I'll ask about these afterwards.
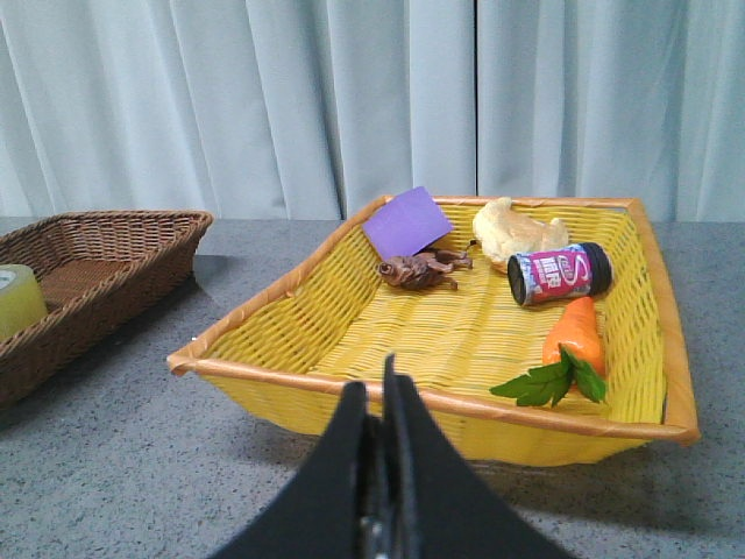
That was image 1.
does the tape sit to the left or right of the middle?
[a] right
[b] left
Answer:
b
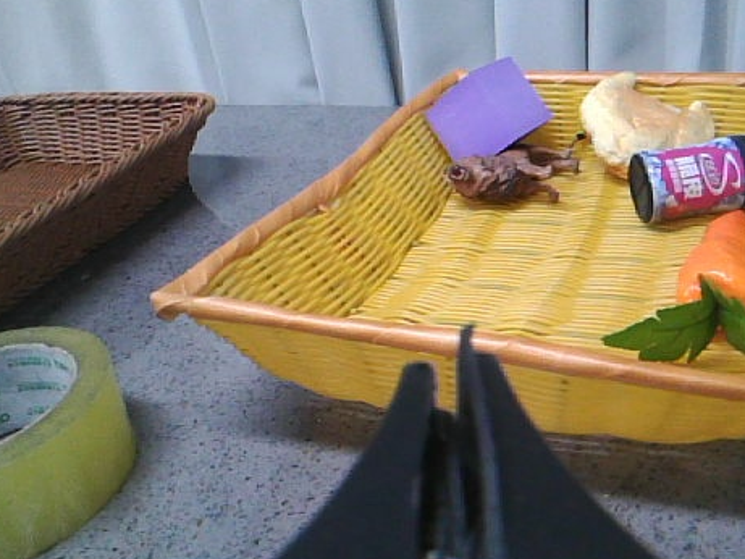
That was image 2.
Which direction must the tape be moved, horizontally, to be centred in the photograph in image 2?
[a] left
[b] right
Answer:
b
